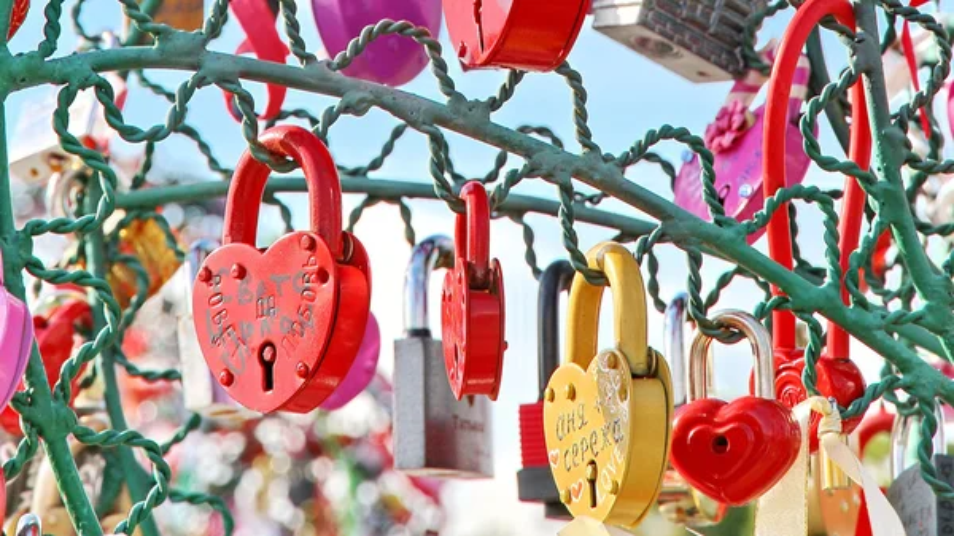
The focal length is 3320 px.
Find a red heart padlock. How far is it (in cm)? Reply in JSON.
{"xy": [282, 288], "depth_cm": 111.6}
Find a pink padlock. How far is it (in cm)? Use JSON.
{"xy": [744, 150], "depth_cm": 148.1}
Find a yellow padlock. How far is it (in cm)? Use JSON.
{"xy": [608, 401], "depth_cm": 111.5}
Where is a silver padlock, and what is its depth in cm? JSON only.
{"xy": [430, 392], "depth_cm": 142.7}
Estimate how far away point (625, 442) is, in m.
1.10
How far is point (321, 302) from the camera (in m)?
1.10
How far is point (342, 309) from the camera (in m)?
1.10
